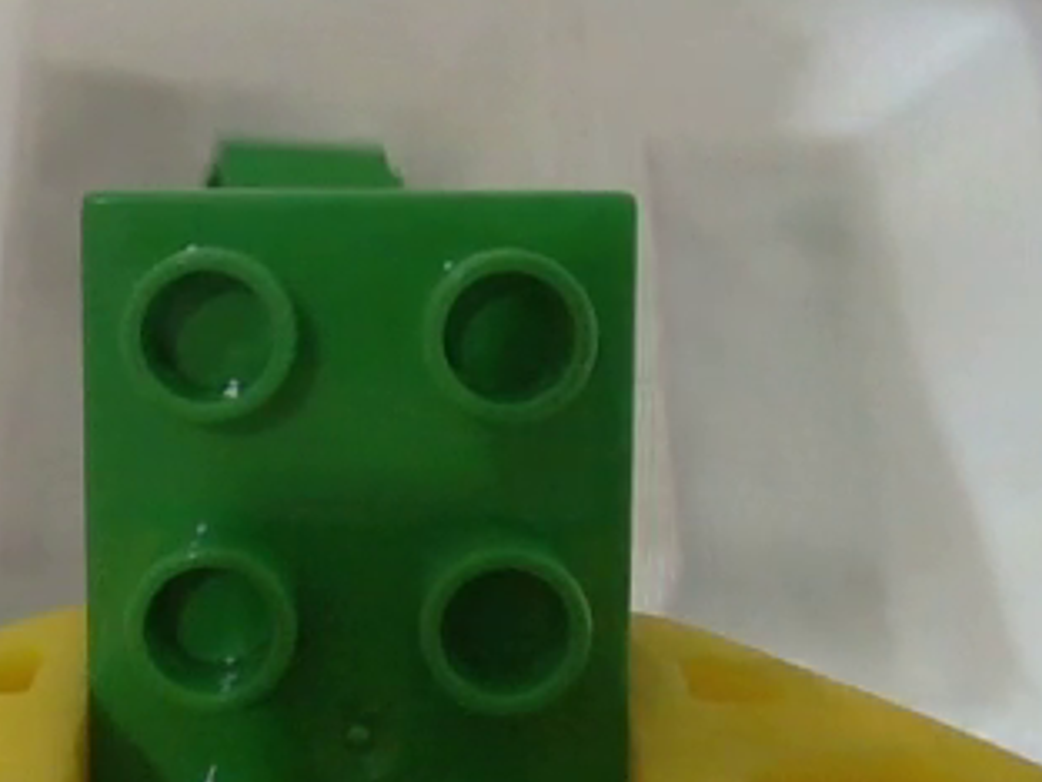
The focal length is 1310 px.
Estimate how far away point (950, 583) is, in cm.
30.6
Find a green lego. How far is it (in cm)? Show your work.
Pixel: (359, 586)
Edge pixels: (88, 614), (626, 614)
Apparent span = 626 − 88 = 538 px
Physical span ≈ 3.1 cm
Depth = focal length × physical span ÷ apparent span = 1310 × 3.1 ÷ 538 = 7.5 cm
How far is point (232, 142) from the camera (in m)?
0.31
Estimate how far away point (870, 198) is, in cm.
35.4
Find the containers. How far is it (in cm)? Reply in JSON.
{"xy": [1, 152], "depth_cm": 23.1}
